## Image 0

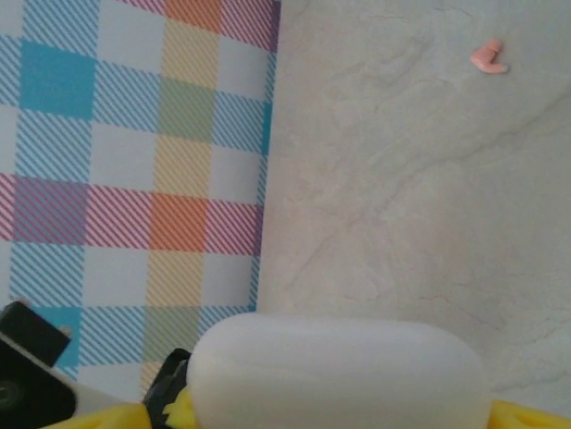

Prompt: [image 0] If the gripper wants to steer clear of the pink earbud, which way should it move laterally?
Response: left

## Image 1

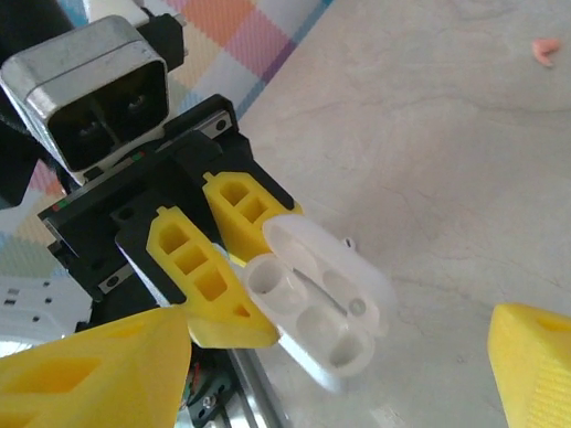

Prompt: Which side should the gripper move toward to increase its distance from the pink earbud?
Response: left

